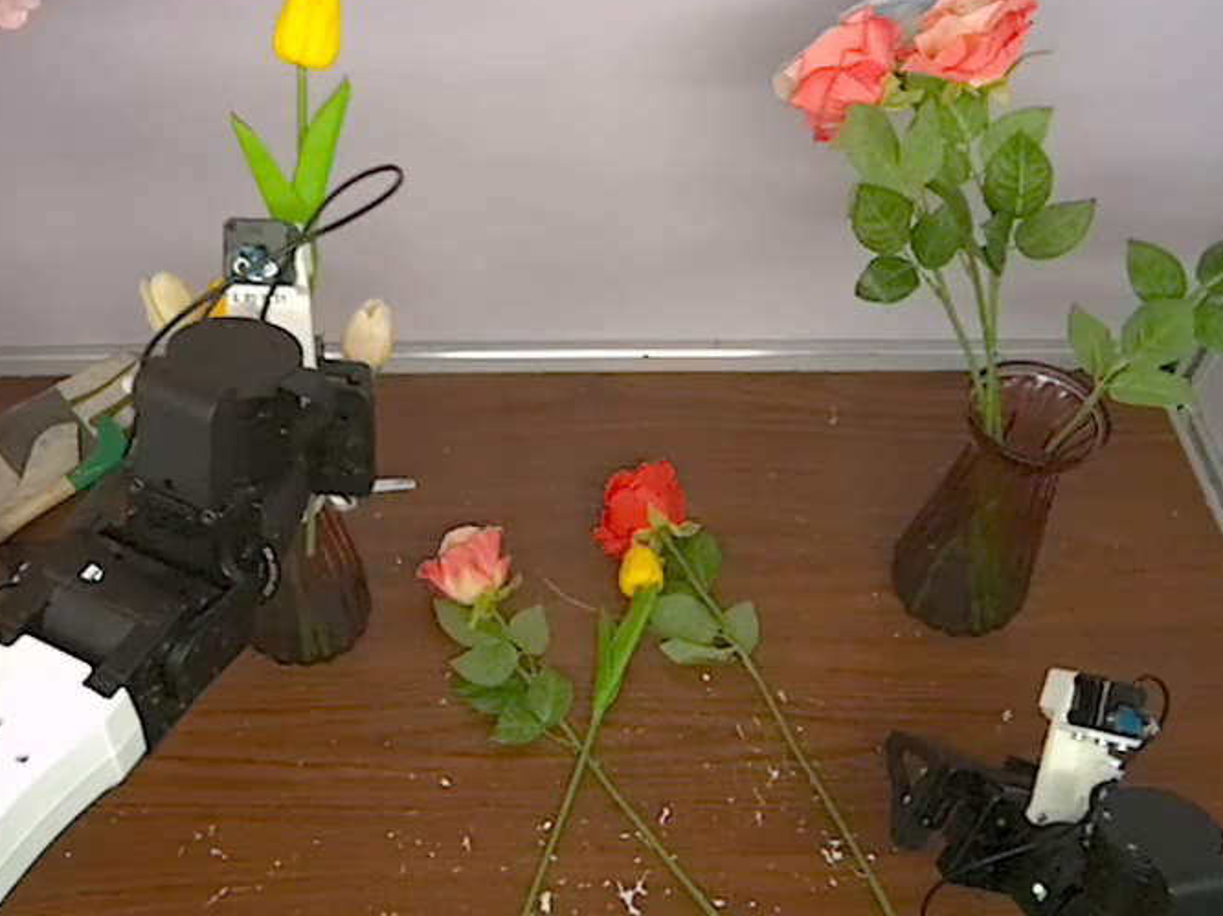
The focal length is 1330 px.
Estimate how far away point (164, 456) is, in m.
0.542
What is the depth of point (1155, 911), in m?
0.643
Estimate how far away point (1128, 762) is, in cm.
74.7
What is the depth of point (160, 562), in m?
0.574
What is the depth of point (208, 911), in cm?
90.7
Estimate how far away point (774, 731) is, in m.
0.982
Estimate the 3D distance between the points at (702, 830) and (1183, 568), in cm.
48.0
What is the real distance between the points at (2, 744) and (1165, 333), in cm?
73.4
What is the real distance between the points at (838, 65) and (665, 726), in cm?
48.1
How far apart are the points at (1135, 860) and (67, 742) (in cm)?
50.6
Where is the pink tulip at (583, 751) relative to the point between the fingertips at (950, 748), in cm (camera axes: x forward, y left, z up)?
10.3, 23.1, -2.4
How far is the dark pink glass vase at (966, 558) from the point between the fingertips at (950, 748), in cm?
20.1
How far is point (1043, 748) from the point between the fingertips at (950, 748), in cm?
10.2
